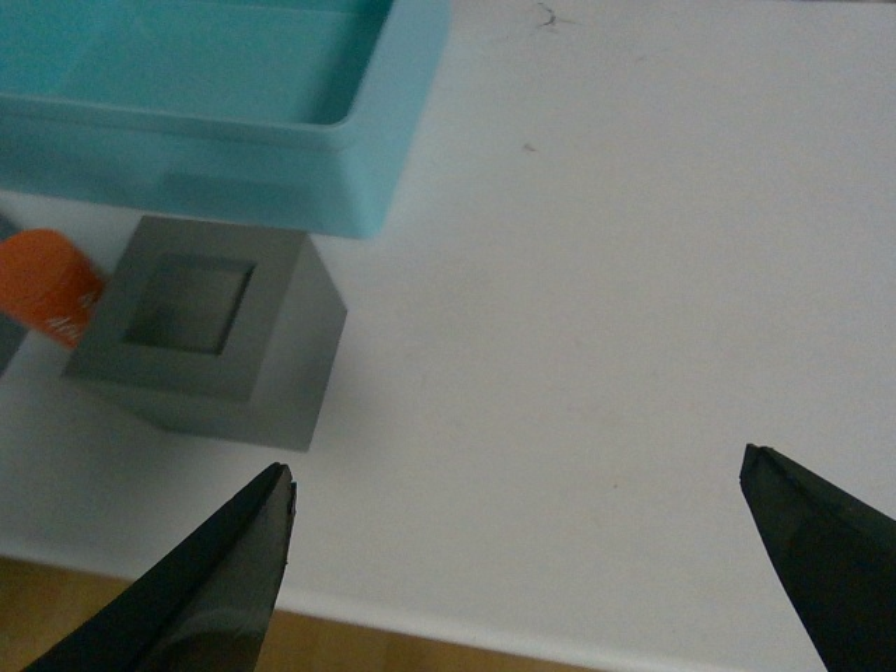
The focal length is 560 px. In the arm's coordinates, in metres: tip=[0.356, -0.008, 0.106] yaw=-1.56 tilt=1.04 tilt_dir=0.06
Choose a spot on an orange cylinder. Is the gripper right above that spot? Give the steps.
Orange cylinder: at (51, 286)
Going straight down, the gripper lands at: (489, 585)
Gap right in the image ≈ -0.211 m
Gap up in the image ≈ 0.122 m
Image right, in the arm's axes = (cos(yaw), sin(yaw)) = (cos(-1.56), sin(-1.56)) = (0.011, -1.000)
Image up, in the arm's axes = (-sin(yaw), cos(yaw)) = (1.000, 0.011)
Move = gap right × image right + gap up × image up = -0.211 × (0.011, -1.000) + 0.122 × (1.000, 0.011) = (0.120, 0.212) m
Target = tip + move = (0.356, -0.008) + (0.120, 0.212) = (0.476, 0.204) m
Length of the move = √(0.120² + 0.212²) = 0.244 m
Lined up (within 0.02 m)? 0.244 ≥ 0.02, so no
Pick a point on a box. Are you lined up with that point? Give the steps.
Box: at (210, 339)
Going straight down, the gripper lands at: (489, 585)
Gap right in the image ≈ -0.128 m
Gap up in the image ≈ 0.096 m
Image right, in the arm's axes = (cos(yaw), sin(yaw)) = (cos(-1.56), sin(-1.56)) = (0.011, -1.000)
Image up, in the arm's axes = (-sin(yaw), cos(yaw)) = (1.000, 0.011)
Move = gap right × image right + gap up × image up = -0.128 × (0.011, -1.000) + 0.096 × (1.000, 0.011) = (0.095, 0.129) m
Target = tip + move = (0.356, -0.008) + (0.095, 0.129) = (0.451, 0.121) m
Length of the move = √(0.095² + 0.129²) = 0.160 m
Lined up (within 0.02 m)? 0.160 ≥ 0.02, so no
